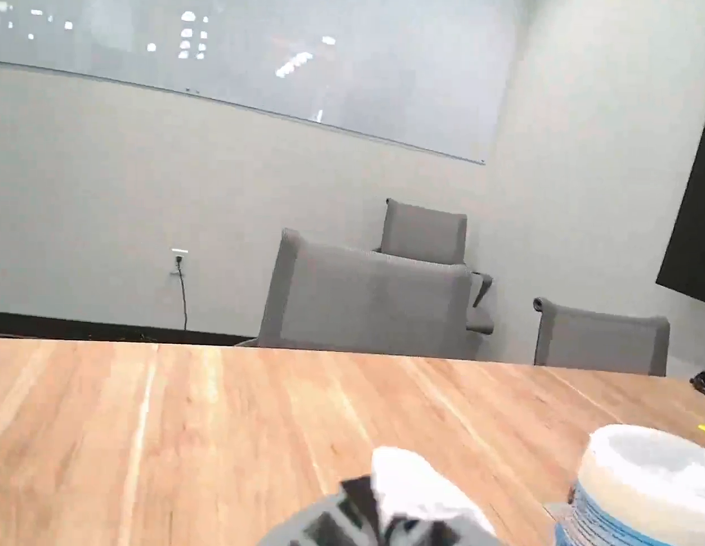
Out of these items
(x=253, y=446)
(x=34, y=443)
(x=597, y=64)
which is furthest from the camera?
(x=597, y=64)

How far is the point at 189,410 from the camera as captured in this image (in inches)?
27.48

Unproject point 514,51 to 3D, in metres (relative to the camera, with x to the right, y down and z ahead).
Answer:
(0.830, -1.162, 2.844)

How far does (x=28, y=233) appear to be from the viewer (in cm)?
248.8

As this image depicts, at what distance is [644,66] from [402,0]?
1212 mm

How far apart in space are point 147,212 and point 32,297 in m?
0.690

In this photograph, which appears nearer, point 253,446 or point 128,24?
point 253,446

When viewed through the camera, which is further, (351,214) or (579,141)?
(351,214)

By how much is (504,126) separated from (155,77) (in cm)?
170.7

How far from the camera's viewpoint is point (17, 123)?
236.6 centimetres

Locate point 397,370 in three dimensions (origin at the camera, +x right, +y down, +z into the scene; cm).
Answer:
(8.2, 17.4, 98.8)

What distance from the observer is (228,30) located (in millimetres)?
2498

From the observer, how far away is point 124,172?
253.6 centimetres

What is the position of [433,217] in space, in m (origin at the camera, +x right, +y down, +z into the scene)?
(0.419, -0.299, 2.852)

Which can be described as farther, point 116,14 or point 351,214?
point 351,214

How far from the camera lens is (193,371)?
0.819 meters

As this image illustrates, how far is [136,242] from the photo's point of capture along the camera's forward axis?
2624 mm

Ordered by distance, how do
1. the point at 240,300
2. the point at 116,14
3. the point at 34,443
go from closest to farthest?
the point at 34,443
the point at 116,14
the point at 240,300

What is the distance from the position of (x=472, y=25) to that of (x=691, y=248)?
69.79 inches

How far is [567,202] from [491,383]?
1.477m

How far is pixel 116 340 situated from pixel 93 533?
2.438 meters

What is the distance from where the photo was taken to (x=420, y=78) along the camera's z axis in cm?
276.0

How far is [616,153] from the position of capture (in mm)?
2029
